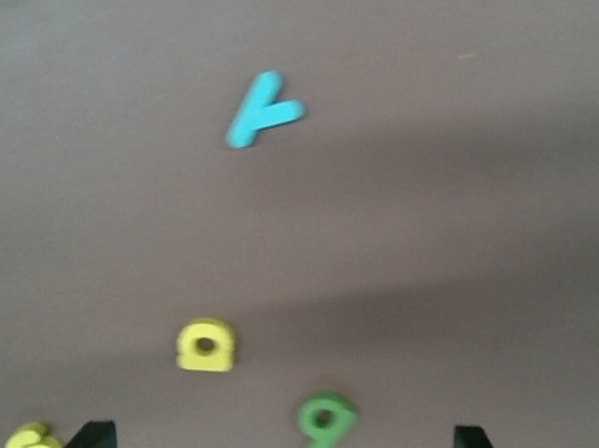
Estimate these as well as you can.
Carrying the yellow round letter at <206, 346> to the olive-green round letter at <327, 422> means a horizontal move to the right in the frame.
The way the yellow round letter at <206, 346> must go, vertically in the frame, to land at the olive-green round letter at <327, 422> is down.
